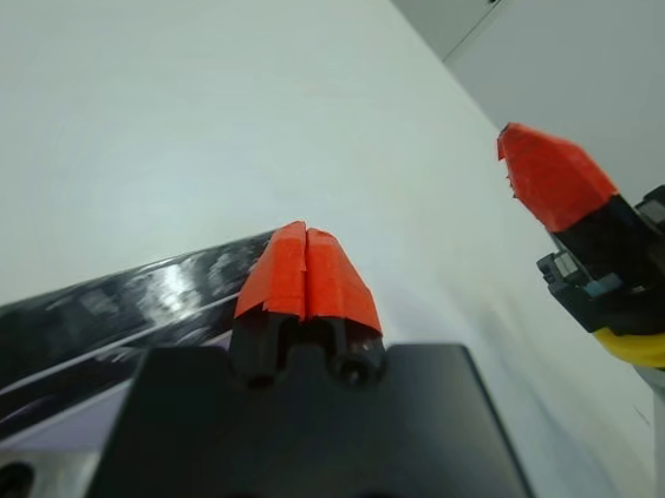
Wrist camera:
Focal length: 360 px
the spot at pixel (189, 231) range from camera - 5.6 inches
relative depth the spot at pixel (357, 90) wrt the spot at pixel (141, 65) - 7.1 inches
the spot at pixel (40, 433) observed depth - 3.1 inches
measured depth of the spot at pixel (568, 404) - 11.4 inches
camera depth of the spot at pixel (495, 292) - 12.5 inches
point-to-point distance the spot at pixel (40, 433)–the spot at pixel (568, 404) - 13.5 inches
the spot at pixel (365, 128) distance from viewpoint - 12.7 inches
